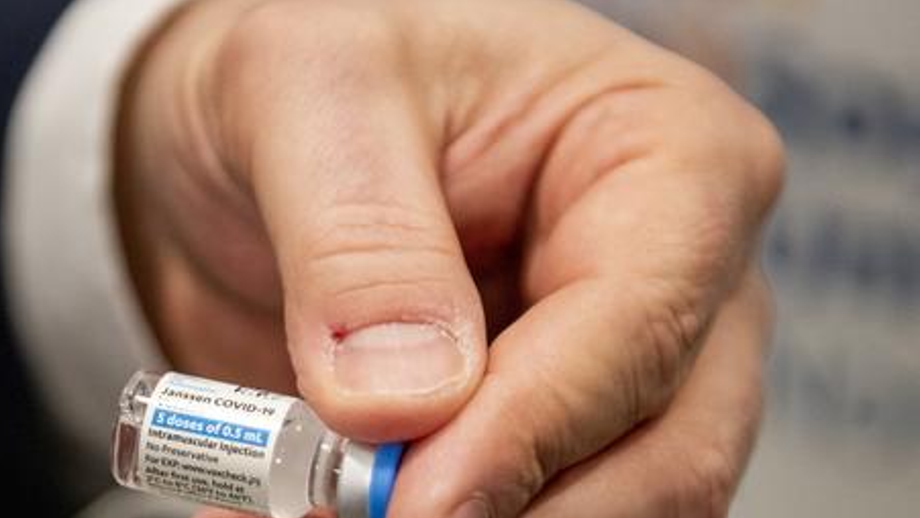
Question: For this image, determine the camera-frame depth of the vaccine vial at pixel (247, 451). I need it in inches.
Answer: About 12.9in

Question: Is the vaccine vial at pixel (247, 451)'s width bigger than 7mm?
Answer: Yes

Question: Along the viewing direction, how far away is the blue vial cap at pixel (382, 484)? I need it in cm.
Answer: About 32.5cm

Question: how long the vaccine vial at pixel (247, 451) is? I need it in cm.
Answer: About 4.0cm

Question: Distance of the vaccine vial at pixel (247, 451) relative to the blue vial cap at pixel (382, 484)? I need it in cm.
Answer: About 1.9cm

